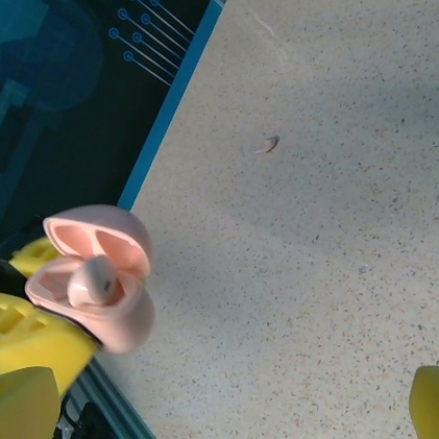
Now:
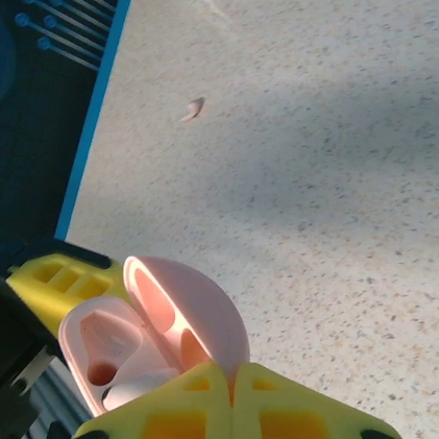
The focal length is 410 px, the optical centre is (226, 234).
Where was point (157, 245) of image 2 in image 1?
[217, 260]
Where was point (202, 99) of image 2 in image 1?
[277, 138]
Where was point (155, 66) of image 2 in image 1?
[232, 96]
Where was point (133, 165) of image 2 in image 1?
[200, 182]
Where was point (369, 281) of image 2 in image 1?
[419, 327]
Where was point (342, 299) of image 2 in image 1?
[392, 339]
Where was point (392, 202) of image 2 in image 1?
out of view
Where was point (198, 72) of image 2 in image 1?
[276, 112]
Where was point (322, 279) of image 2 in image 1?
[376, 319]
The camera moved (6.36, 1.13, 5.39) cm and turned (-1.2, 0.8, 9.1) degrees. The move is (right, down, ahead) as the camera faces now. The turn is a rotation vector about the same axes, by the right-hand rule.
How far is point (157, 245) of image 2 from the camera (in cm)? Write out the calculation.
In image 1: (217, 260)
Lens distortion: small
With the camera's turn undone = (217, 260) rotated by (1.2, -0.8, -9.1) degrees = (215, 253)
Parallax in x = 215 − 157 = 58 px
Pixels from centre = 215 − 226 = -11 px
Depth = (focal length × move right − pixels from centre × move ahead) / parallax = (410 × 6.36 − (-11) × 5.39) / 58 = (2607.6 − (-59.29)) / 58 = 2666.89 / 58 = 46.0 cm
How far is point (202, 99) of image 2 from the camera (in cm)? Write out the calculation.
In image 1: (277, 138)
Lens distortion: small
With the camera's turn undone = (277, 138) rotated by (1.2, -0.8, -9.1) degrees = (255, 123)
Parallax in x = 255 − 202 = 53 px
Pixels from centre = 255 − 226 = 29 px
Depth = (focal length × move right − pixels from centre × move ahead) / parallax = (410 × 6.36 − 29 × 5.39) / 53 = (2607.6 − 156.31) / 53 = 2451.29 / 53 = 46.3 cm
